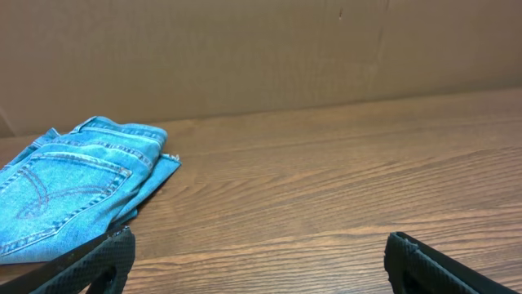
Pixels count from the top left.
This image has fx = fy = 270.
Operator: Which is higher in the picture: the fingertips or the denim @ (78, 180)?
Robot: the denim @ (78, 180)
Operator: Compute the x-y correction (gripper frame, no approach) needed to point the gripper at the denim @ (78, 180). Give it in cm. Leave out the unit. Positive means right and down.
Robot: -23.2, 11.2
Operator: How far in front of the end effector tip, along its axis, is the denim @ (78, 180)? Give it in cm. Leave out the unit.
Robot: 21.0
